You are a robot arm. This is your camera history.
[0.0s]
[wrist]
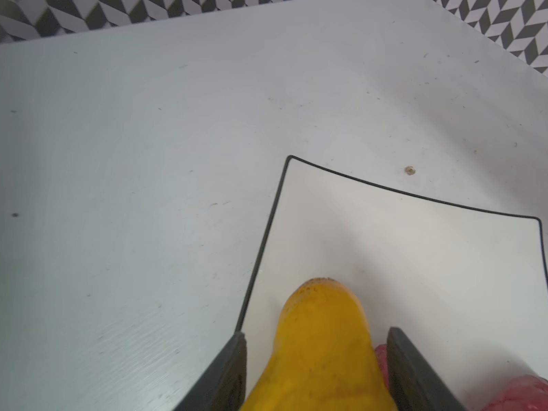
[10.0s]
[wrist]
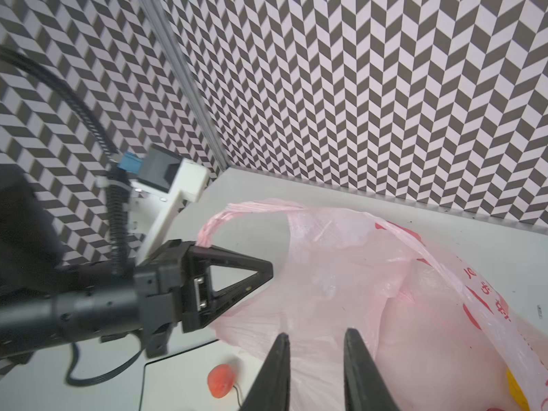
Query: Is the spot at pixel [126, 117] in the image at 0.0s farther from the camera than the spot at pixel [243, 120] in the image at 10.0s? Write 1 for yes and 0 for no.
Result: 0
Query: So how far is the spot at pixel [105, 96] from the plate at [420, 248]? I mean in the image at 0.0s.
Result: 0.318 m.
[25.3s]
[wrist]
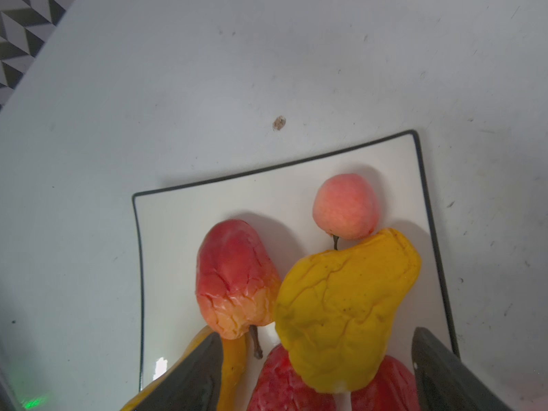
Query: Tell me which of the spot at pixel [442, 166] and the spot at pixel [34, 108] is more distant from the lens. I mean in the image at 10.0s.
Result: The spot at pixel [34, 108].
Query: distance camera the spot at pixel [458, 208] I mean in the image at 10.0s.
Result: 0.435 m.
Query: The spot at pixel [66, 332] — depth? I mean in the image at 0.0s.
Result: 0.151 m.
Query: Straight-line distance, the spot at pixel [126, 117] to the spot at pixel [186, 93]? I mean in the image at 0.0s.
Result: 0.060 m.
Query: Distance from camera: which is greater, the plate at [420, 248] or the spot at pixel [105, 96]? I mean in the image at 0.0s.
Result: The spot at pixel [105, 96].
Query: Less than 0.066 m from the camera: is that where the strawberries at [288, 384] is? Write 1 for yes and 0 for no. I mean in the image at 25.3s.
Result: 0
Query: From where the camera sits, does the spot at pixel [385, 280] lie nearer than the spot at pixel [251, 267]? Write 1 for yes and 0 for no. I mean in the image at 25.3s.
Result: 1
